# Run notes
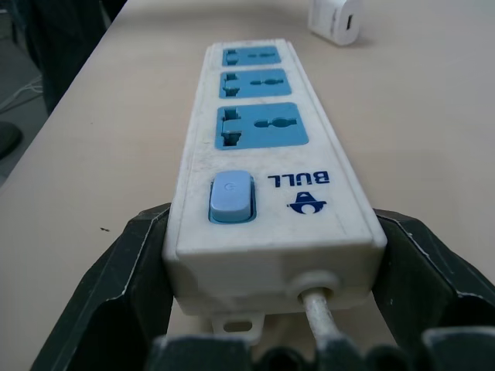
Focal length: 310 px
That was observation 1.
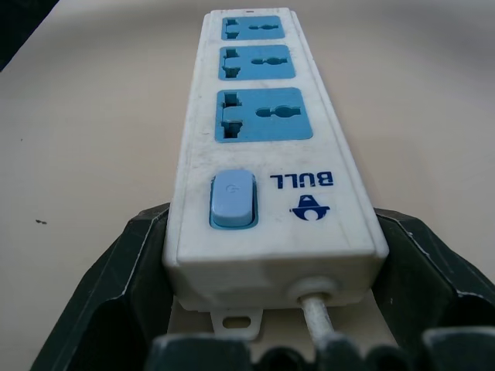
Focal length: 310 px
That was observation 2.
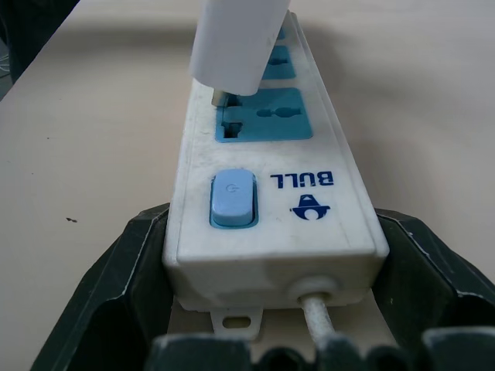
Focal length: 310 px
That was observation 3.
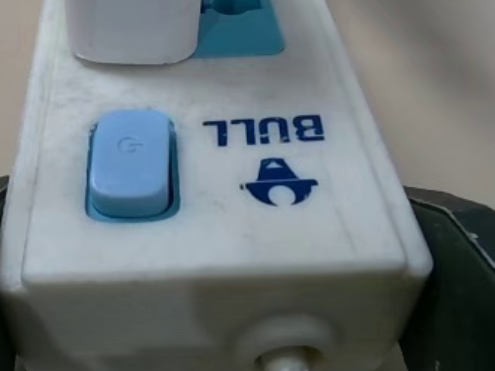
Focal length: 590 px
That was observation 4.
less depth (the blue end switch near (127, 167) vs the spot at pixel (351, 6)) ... the blue end switch near (127, 167)
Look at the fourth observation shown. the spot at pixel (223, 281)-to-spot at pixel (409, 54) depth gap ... 3 inches
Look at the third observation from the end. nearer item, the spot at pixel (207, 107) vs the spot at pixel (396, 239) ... the spot at pixel (396, 239)
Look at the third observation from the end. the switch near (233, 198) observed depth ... 3 inches
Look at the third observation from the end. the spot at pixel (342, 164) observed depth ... 4 inches
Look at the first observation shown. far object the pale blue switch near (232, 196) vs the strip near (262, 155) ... the strip
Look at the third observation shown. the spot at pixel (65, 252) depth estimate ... 4 inches
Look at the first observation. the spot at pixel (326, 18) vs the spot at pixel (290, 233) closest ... the spot at pixel (290, 233)
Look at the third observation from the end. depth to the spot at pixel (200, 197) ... 3 inches
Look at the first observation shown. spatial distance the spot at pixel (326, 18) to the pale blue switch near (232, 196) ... 9 inches
